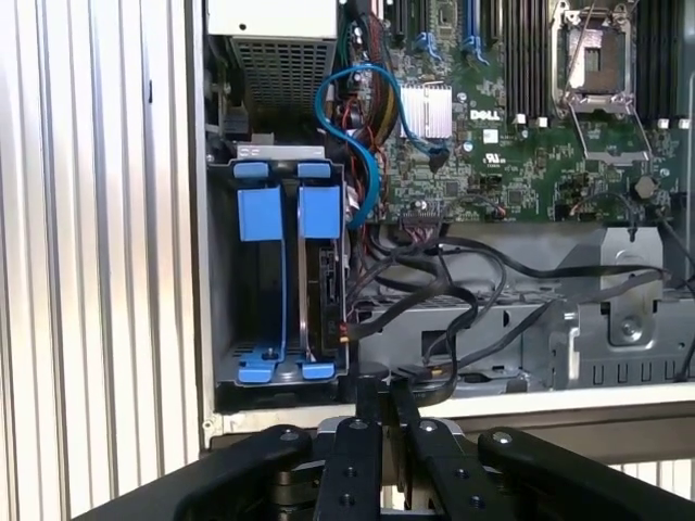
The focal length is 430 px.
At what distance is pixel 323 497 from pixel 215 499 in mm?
24

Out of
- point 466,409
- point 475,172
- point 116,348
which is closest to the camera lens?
point 466,409

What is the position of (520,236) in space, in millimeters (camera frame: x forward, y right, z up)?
(394, 160, 28)

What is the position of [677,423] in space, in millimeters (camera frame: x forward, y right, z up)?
(236, 183, -88)

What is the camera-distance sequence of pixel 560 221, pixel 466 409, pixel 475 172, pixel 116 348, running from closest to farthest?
pixel 466 409, pixel 116 348, pixel 475 172, pixel 560 221

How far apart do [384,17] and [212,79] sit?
19.8cm

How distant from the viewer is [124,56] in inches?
13.60

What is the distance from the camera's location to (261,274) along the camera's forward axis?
0.364 m

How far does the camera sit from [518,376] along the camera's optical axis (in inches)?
11.30

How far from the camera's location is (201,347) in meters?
0.204

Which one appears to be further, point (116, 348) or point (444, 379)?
point (116, 348)

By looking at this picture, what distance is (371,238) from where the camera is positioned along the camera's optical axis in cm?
36.5

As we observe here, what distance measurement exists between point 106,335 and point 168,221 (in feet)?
0.341

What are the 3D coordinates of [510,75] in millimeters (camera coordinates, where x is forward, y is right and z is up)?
(370, 142, 166)

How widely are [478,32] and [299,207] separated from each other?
0.257 meters

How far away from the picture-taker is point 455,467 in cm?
9.0

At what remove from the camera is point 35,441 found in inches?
13.20

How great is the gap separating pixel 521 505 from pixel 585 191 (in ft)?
1.158

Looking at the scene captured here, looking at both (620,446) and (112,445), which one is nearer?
(620,446)

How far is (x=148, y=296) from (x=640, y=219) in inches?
17.31

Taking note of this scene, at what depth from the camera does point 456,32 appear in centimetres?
36.3

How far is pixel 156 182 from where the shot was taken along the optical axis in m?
0.350
